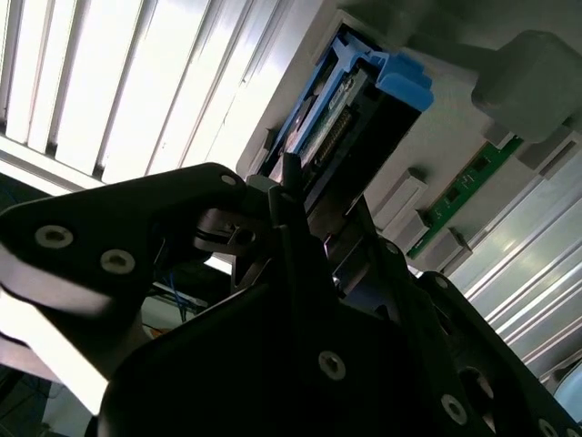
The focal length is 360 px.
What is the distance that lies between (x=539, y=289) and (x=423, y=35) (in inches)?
10.53

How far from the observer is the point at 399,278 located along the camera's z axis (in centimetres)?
10.3

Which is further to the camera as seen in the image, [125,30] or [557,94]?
[125,30]

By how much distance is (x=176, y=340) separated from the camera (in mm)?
65

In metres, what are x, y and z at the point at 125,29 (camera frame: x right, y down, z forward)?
(-0.114, -0.129, 0.245)

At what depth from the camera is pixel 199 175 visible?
0.107 m

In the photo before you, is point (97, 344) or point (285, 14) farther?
point (285, 14)

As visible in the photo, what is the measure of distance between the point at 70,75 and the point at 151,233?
0.809ft

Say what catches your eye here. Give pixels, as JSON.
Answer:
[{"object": "disk", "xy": [336, 118]}]

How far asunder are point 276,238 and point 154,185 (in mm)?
35

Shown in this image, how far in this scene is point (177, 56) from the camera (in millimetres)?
253

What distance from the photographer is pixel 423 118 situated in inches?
10.16

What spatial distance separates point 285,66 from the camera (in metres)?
0.252

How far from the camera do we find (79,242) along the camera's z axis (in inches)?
2.71

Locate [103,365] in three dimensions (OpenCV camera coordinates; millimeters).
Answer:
(-32, 26, 62)

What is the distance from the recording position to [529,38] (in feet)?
0.374

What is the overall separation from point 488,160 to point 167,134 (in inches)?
9.48

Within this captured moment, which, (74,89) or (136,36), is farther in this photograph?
(74,89)
